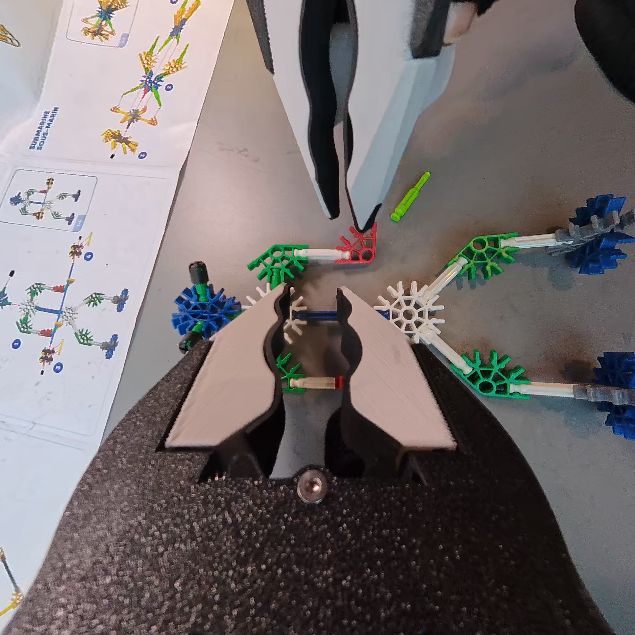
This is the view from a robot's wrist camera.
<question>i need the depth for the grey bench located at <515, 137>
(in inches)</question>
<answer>6.7 in</answer>
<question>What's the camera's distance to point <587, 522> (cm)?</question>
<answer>12.8 cm</answer>
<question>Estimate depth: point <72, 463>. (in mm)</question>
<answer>161 mm</answer>
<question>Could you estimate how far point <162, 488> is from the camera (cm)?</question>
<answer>5.5 cm</answer>
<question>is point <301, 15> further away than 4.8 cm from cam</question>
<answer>Yes</answer>
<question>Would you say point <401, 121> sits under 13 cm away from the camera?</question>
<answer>Yes</answer>
